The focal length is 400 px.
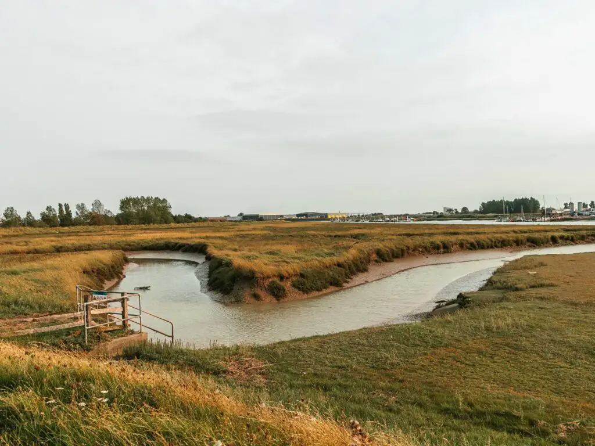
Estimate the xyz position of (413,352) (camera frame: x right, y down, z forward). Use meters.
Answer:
(3.38, 3.79, 11.63)

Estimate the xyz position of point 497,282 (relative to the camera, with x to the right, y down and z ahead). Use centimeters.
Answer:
(1226, 365, 2444)

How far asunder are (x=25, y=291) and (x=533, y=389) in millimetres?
21896

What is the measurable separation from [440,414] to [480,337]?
6215 millimetres

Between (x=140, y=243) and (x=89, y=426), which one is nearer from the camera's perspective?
(x=89, y=426)

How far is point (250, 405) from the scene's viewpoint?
247 inches

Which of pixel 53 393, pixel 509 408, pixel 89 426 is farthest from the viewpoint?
pixel 509 408

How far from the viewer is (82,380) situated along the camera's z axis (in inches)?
259

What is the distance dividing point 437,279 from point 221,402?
103 ft

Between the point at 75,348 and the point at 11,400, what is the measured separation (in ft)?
22.8

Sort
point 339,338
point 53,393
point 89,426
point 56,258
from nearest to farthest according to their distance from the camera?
point 89,426 < point 53,393 < point 339,338 < point 56,258

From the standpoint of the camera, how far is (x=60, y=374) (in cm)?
664

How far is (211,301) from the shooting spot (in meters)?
26.5

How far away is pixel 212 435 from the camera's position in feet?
14.7

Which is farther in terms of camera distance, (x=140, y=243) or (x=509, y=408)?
(x=140, y=243)

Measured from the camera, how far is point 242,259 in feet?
104

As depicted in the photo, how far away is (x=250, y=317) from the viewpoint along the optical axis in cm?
2203

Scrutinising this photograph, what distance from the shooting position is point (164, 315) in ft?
73.5

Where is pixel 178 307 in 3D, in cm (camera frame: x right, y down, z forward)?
(-734, 520, 2453)

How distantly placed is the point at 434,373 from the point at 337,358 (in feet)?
9.00

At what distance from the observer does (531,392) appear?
8.41 meters

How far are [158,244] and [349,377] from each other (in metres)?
56.7

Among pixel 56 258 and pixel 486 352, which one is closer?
pixel 486 352
